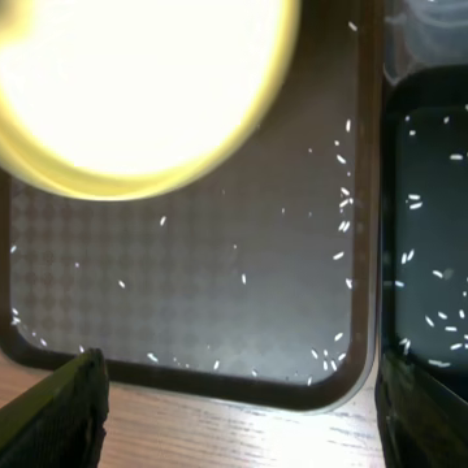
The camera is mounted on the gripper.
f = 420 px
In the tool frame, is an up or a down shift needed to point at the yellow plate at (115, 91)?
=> Up.
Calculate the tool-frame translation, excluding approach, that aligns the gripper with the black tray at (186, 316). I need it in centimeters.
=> Left by 3.7 cm and down by 10.6 cm.
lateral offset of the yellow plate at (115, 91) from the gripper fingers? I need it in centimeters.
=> Left by 6.6 cm.
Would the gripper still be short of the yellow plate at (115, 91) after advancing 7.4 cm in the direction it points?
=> Yes.
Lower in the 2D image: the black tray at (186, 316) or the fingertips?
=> The fingertips.
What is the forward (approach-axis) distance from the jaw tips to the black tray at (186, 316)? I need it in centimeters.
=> Around 17.4 cm.
